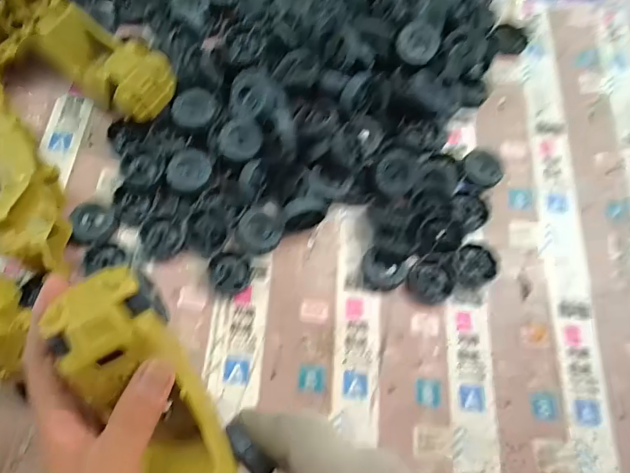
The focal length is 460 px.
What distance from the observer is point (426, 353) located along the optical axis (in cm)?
39.0

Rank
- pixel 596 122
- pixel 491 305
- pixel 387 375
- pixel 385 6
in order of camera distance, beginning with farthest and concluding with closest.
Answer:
pixel 596 122 > pixel 385 6 > pixel 491 305 > pixel 387 375

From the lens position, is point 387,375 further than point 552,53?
No

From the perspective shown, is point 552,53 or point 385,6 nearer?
point 385,6

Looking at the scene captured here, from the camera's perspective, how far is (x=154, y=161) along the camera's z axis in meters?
0.392

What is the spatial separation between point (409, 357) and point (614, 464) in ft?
0.554

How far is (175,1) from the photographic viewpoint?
47.1 centimetres

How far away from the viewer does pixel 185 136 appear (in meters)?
0.405

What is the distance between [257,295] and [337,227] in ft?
0.315

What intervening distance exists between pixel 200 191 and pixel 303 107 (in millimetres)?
120

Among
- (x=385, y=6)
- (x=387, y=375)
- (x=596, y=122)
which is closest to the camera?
(x=387, y=375)

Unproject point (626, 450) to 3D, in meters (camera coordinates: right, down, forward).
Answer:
(0.240, 0.169, 0.386)

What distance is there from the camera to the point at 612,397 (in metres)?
0.403

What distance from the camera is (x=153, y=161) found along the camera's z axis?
0.391 metres

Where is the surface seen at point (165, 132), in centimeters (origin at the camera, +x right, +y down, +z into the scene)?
(-13.7, -9.3, 40.2)

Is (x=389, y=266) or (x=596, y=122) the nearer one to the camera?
(x=389, y=266)

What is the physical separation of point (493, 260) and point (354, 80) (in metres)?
0.198

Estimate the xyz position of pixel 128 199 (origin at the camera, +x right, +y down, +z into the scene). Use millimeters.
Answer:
(-166, -32, 386)

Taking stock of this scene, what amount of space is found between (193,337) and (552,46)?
1.623ft

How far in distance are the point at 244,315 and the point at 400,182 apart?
18.3 cm

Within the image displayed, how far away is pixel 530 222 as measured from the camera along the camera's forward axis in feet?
1.485

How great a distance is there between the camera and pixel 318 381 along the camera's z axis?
1.192 ft

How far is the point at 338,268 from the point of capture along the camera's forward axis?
40.5 centimetres
